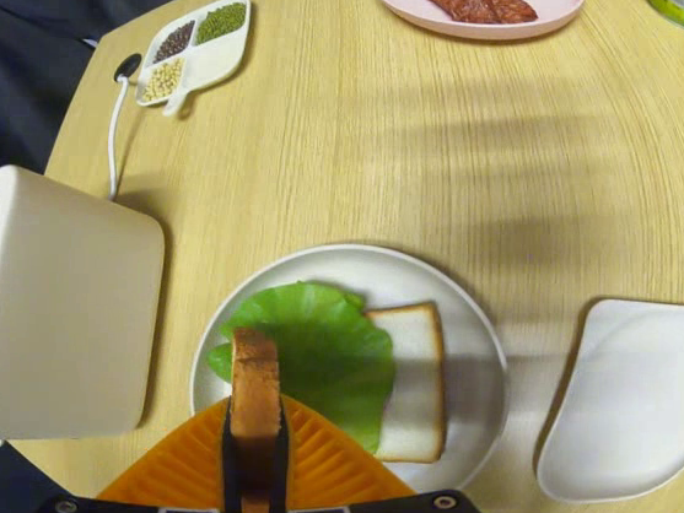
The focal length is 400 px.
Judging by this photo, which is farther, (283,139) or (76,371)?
(283,139)

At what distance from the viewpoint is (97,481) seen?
302 mm

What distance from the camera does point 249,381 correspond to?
122 mm

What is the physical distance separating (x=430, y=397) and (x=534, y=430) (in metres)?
0.08

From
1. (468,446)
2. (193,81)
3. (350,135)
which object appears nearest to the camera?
(468,446)

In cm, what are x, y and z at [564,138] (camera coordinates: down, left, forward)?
(-8.7, -15.5, 23.3)

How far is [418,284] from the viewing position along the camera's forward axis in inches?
9.28

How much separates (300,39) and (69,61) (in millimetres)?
710

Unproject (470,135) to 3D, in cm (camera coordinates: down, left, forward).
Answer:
(-9.3, -9.3, 25.9)

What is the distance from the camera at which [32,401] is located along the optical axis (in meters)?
0.19

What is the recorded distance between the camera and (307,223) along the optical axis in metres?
0.29

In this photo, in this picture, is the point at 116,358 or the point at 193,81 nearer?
the point at 116,358

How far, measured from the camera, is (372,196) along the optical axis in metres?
0.28

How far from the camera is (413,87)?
28.2 cm

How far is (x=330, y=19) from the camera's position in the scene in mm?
329

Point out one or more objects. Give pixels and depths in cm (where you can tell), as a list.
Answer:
- white bread slice (416, 378): 21.9 cm
- round white plate (473, 323): 21.5 cm
- green leaf (321, 354): 23.2 cm
- empty white tray (641, 397)
- wooden table (442, 140): 26.5 cm
- cream toaster (49, 304): 20.6 cm

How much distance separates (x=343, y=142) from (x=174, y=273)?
0.18 m

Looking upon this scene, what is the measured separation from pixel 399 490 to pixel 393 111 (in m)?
0.28
